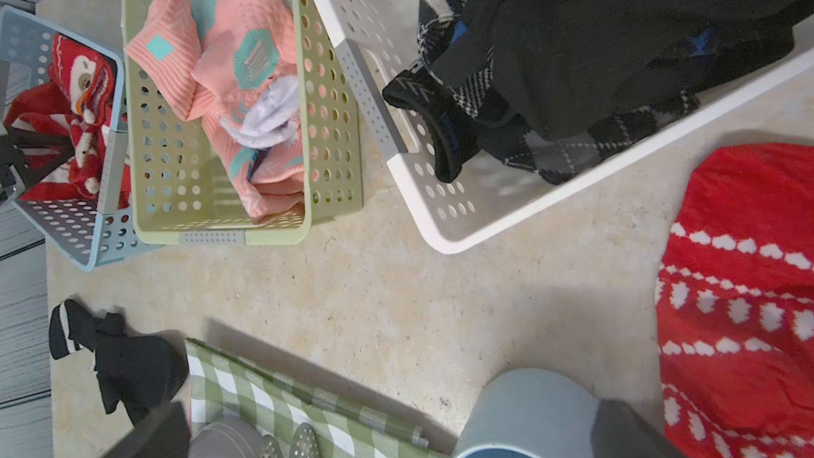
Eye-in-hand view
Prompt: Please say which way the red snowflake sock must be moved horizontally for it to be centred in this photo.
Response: left

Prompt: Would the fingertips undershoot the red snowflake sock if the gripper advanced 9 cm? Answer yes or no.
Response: yes

